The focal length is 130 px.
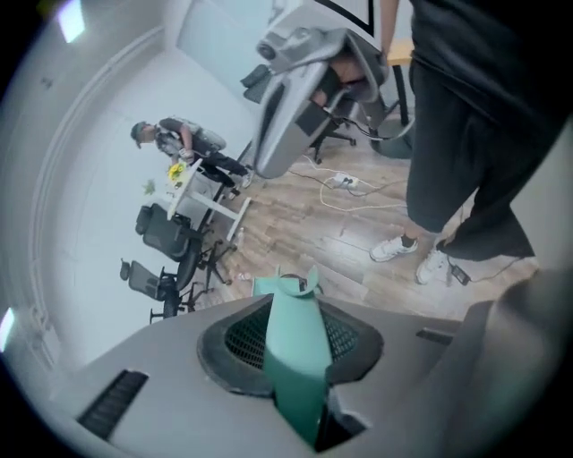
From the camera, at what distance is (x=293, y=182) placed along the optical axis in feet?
4.42

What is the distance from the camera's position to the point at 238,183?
205.4 centimetres

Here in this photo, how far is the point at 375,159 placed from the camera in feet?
3.03

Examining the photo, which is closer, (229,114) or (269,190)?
(269,190)

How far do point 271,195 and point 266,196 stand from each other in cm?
8.4

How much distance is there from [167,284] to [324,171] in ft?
7.04

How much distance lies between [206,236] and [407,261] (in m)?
2.50

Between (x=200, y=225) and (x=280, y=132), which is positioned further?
(x=200, y=225)

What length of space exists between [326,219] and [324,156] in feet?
2.35

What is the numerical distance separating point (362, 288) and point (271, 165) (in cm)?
82.8

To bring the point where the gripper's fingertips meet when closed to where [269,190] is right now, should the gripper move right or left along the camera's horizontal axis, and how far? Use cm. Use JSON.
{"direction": "left", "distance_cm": 20.4}

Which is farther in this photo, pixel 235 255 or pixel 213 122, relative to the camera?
pixel 213 122

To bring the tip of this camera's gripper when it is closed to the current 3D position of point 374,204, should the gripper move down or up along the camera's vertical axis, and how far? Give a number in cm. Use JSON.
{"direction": "up", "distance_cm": 21.9}

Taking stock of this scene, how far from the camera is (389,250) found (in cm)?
62.6

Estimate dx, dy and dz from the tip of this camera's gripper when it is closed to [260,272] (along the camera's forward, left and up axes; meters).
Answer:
(1.020, 0.235, -0.329)

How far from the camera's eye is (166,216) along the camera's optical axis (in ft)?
4.10

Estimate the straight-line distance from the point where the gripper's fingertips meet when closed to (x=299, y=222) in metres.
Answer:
1.00

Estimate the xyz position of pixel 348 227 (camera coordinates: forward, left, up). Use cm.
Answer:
(86.1, -41.5, 0.7)

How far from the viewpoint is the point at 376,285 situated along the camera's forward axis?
64.3cm

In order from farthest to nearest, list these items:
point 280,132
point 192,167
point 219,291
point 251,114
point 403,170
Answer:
point 251,114, point 219,291, point 192,167, point 403,170, point 280,132

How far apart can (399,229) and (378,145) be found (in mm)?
783

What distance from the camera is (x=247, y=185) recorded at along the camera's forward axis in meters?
1.83

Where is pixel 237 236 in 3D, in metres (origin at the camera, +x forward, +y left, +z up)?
(1.520, 0.577, -0.094)

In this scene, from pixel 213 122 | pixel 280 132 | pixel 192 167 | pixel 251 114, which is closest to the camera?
pixel 280 132

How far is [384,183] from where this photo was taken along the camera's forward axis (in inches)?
32.33

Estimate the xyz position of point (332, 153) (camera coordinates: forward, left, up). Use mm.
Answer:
(1203, -453, 751)

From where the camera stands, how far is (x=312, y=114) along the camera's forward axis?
0.254ft
